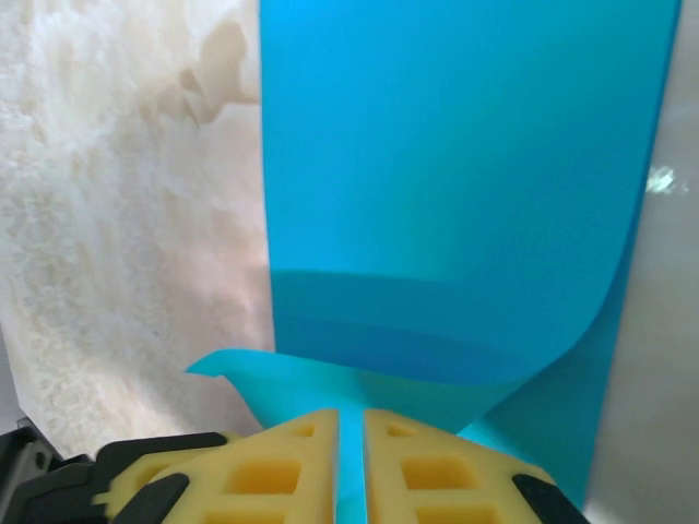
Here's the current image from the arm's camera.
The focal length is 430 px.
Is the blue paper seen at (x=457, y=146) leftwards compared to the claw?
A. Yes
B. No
B.
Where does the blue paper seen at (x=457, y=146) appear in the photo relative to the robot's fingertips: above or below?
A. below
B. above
B.
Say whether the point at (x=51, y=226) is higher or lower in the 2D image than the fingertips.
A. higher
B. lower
A.
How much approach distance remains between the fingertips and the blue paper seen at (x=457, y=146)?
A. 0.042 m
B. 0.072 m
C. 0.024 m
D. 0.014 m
C.
